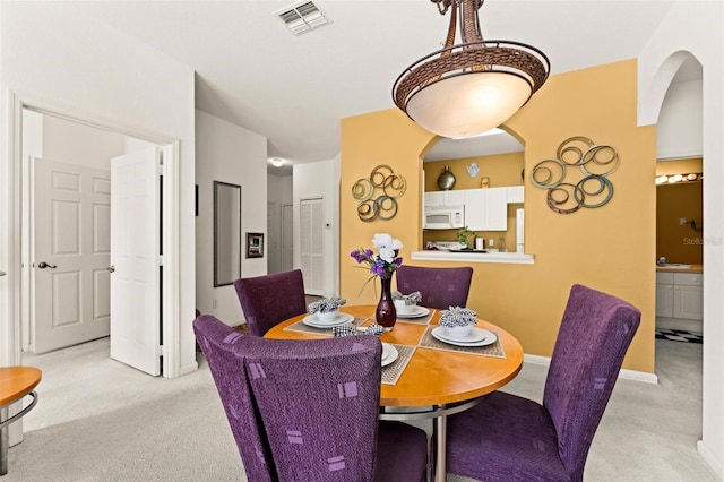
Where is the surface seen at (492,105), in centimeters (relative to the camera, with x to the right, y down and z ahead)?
(55, -57, 133)

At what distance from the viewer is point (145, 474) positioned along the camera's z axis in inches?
62.2

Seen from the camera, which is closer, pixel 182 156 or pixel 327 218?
pixel 182 156

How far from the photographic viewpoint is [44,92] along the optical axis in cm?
195

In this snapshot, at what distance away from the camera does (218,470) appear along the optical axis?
1615mm

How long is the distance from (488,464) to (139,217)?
10.2ft

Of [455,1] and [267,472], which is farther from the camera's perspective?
[455,1]

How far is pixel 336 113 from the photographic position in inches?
149

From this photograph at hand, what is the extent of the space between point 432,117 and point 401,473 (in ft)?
4.53

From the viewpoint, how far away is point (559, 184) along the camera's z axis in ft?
9.31

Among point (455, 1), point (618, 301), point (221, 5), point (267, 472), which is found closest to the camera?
point (267, 472)

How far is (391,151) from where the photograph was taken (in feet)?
11.8

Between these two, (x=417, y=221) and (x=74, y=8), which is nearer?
(x=74, y=8)

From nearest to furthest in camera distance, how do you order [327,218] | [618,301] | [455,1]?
[618,301], [455,1], [327,218]

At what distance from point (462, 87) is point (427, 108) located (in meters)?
0.19

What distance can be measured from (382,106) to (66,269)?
152 inches

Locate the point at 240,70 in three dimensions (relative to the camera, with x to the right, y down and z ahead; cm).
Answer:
(-110, -154, 286)

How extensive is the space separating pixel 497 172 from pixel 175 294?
4948 millimetres

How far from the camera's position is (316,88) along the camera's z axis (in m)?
3.18

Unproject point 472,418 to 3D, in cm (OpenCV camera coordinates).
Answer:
(44, 70, 125)

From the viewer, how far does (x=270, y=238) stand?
7094 millimetres

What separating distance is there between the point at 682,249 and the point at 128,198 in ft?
22.4

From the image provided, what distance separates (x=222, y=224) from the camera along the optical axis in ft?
13.7
